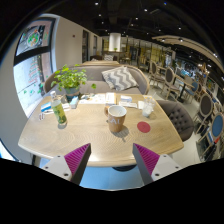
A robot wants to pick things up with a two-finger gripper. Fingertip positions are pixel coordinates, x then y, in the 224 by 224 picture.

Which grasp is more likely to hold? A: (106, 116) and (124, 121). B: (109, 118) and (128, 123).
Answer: A

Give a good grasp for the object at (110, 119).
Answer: [[106, 117], [125, 120]]

